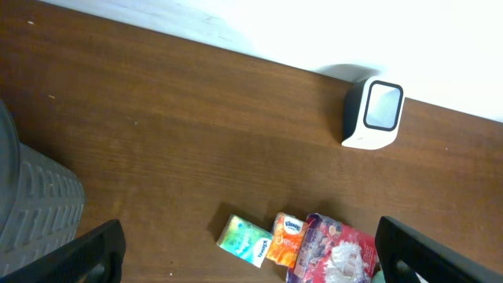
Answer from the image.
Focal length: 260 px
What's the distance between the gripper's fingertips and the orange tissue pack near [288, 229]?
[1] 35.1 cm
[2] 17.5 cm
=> [1]
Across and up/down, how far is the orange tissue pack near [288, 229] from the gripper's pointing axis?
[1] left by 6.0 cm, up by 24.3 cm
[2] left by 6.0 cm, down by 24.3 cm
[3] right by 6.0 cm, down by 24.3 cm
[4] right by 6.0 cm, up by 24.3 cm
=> [3]
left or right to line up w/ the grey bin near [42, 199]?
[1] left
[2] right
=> [1]
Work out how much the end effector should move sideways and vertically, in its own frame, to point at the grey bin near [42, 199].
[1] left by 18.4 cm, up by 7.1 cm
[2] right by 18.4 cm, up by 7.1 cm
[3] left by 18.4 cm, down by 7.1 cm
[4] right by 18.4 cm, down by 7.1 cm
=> [3]
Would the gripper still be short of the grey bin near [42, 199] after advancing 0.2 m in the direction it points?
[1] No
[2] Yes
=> [1]
